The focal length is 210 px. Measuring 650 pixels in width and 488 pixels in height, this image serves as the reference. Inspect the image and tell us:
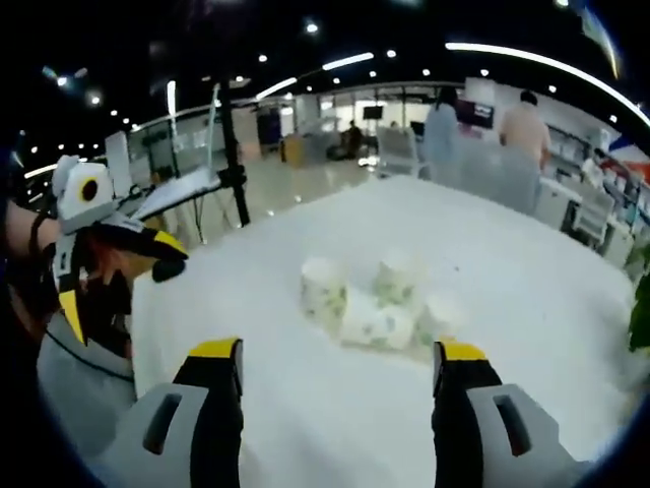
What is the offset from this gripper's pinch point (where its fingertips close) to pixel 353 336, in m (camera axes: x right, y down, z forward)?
(0.009, 0.047, 0.108)

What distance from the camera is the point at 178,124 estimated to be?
3.64m

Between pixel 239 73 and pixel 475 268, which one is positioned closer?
pixel 475 268

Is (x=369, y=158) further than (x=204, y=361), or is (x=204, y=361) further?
(x=369, y=158)

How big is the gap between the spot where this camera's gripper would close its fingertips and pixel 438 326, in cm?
12.9

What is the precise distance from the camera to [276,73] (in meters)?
3.92

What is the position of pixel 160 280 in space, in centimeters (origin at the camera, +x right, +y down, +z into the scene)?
(-39.9, 7.3, 36.7)

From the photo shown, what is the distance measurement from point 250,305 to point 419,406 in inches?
11.35

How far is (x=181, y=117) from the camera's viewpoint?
3.60m

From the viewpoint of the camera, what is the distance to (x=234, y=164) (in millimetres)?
588

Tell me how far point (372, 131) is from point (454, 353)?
542.1 centimetres

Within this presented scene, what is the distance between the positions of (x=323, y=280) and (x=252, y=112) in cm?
575.8

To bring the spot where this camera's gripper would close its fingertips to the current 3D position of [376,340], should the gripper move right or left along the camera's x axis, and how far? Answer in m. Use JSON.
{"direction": "right", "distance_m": 0.036}

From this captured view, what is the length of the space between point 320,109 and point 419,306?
18.685ft

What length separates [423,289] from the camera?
34.7 centimetres

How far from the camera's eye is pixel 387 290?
0.28 meters

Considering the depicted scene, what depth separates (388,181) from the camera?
0.94 metres

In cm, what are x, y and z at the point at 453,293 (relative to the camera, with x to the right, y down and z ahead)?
(20.3, 7.9, 33.0)

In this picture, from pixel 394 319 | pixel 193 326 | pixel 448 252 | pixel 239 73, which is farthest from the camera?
pixel 239 73

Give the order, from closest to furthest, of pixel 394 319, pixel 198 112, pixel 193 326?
pixel 394 319, pixel 193 326, pixel 198 112

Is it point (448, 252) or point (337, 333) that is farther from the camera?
point (448, 252)

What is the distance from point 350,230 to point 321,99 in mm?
5511

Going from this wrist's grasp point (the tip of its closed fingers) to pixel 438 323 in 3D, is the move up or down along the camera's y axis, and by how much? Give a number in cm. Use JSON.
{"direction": "down", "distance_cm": 2.6}

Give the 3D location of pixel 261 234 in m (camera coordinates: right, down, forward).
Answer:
(-0.193, -0.035, 0.535)

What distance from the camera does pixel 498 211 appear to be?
25.61 inches

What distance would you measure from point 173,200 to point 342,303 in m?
0.47

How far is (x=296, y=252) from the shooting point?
0.46 m
